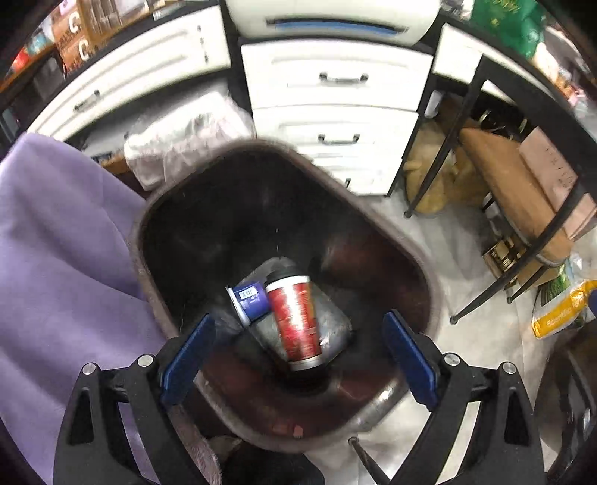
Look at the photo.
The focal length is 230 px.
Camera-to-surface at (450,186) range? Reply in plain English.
Roughly 693 millimetres from the viewpoint.
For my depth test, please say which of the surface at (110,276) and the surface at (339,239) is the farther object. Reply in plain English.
The surface at (339,239) is more distant.
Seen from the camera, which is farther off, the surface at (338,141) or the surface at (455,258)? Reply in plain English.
The surface at (455,258) is further away.
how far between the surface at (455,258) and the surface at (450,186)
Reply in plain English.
About 278 millimetres.
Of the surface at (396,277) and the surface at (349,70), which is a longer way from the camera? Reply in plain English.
The surface at (349,70) lies farther out.
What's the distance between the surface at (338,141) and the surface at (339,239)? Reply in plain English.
Estimated: 419 millimetres.
